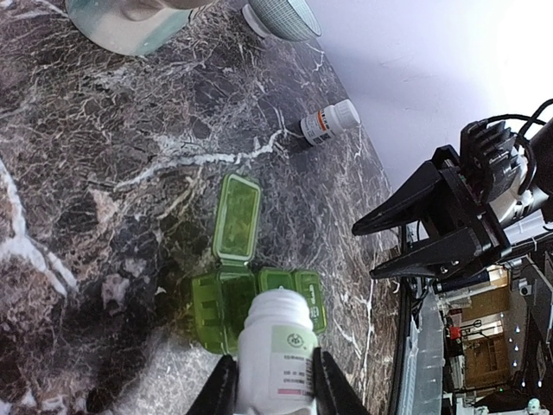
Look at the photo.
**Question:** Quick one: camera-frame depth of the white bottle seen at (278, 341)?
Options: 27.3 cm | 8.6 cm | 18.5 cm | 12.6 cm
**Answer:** 8.6 cm

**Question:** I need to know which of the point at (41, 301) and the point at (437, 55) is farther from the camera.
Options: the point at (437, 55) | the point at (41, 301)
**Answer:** the point at (437, 55)

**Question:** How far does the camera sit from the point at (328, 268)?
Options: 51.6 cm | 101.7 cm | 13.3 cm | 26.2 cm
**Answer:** 26.2 cm

